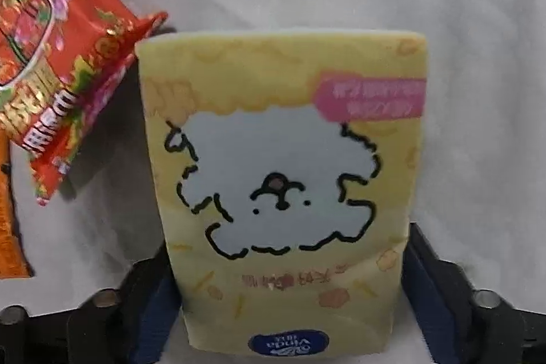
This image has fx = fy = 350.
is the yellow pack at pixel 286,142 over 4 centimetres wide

Yep

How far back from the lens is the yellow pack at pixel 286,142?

77 millimetres

